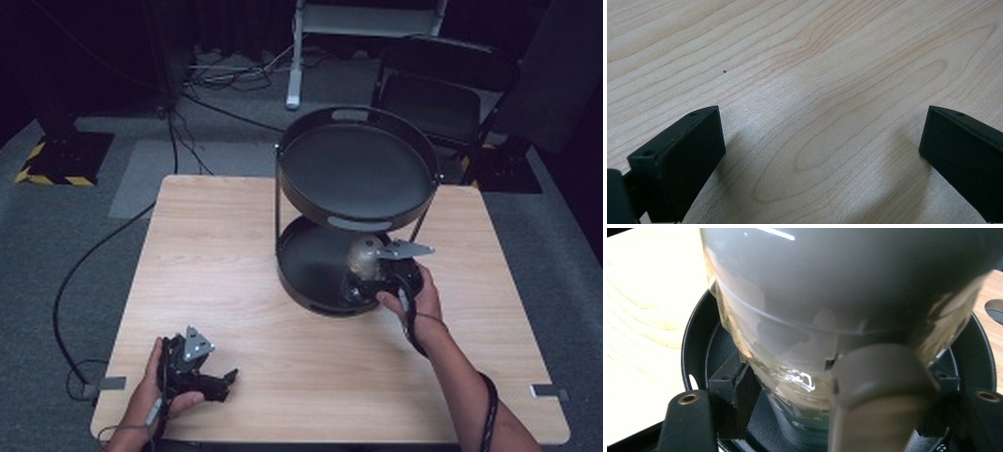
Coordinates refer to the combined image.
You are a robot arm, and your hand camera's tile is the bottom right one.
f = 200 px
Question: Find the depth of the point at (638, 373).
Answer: 19.1 cm.

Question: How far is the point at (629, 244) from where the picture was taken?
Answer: 32.4 cm.

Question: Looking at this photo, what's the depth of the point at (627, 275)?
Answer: 27.7 cm.

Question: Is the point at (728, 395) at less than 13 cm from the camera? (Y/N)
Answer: Y.

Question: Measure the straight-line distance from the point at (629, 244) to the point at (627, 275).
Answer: 8.9 cm.

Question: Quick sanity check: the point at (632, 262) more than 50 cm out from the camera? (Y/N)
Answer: N.

